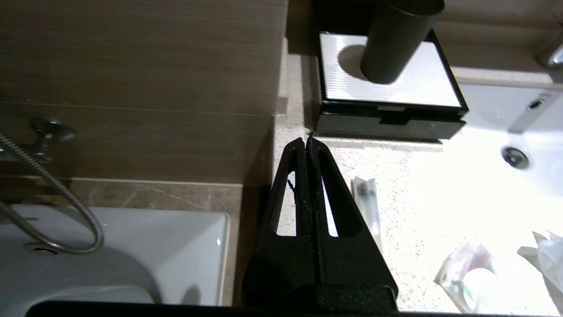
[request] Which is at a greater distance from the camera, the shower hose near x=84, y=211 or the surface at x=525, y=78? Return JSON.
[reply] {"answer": "surface at x=525, y=78"}
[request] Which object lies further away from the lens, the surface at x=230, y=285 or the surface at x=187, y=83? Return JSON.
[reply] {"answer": "surface at x=230, y=285"}
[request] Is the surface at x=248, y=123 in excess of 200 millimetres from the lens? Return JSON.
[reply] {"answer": true}
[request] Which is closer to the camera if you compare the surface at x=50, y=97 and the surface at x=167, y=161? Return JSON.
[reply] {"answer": "surface at x=50, y=97"}
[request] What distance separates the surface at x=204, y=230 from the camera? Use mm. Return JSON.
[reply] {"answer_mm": 600}
